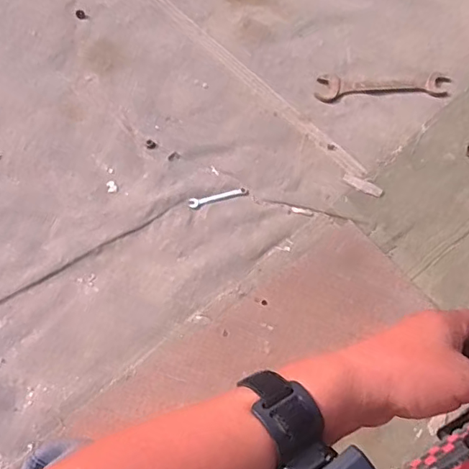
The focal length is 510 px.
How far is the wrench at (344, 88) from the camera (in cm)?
102.0
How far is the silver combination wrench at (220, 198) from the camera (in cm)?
95.8
